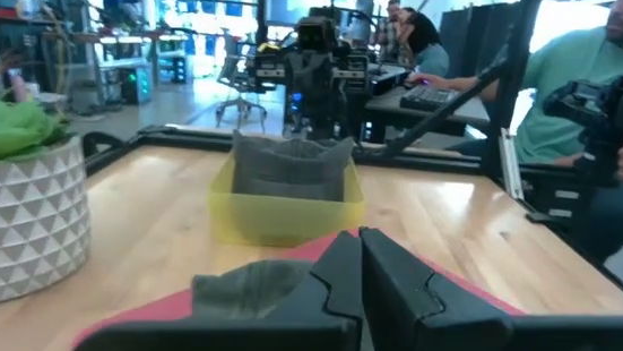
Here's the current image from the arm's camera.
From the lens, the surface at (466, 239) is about 0.492 meters away.
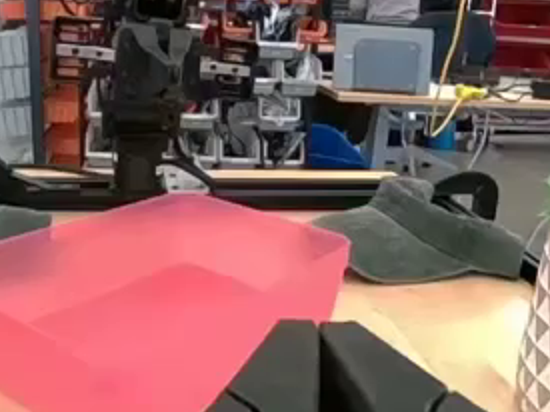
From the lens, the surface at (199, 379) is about 0.394 meters away.
